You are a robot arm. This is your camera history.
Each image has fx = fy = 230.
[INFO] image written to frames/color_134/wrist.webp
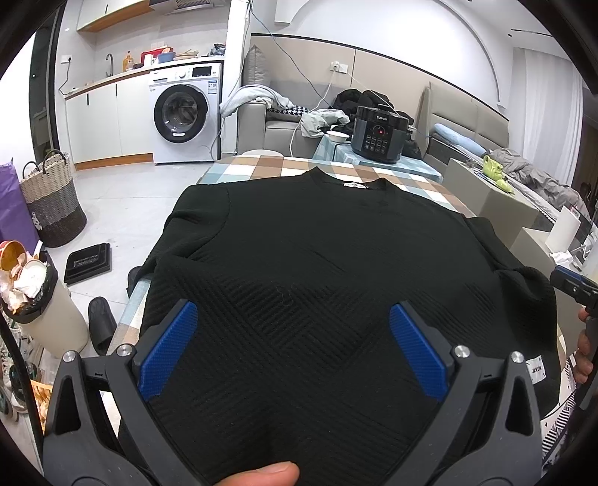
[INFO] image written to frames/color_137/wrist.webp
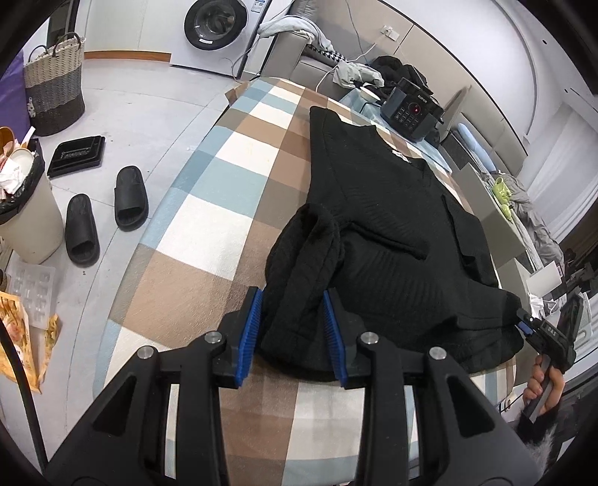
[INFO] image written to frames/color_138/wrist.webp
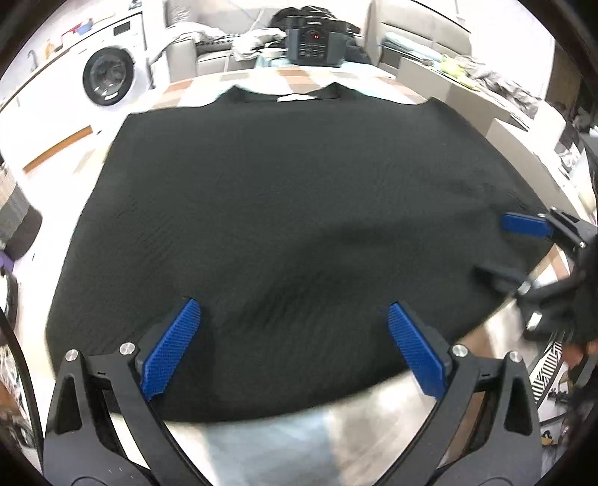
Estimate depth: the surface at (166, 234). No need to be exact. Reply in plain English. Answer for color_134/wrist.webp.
It's roughly 34 cm from the lens.

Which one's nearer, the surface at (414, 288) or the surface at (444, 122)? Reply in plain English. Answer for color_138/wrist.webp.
Going with the surface at (414, 288).

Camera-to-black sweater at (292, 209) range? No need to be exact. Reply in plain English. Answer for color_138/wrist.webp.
Close to 16 cm.

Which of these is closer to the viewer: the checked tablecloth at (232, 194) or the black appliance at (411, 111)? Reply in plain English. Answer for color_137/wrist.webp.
The checked tablecloth is closer to the camera.

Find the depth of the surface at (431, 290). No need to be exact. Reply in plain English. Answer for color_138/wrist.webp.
That's 13 cm.

